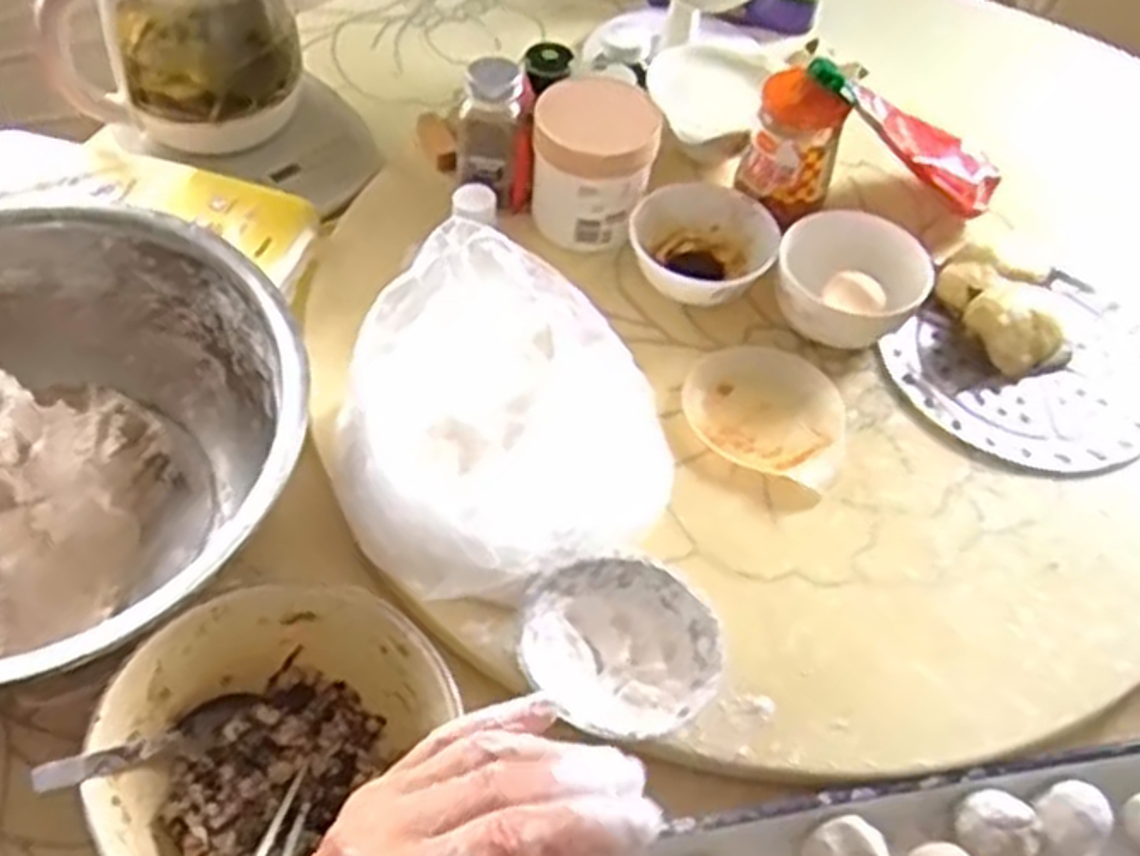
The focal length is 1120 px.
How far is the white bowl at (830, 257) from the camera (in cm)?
84.5
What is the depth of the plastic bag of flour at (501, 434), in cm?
71.2
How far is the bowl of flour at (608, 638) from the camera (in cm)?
68.1
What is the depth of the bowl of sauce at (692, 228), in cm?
87.8
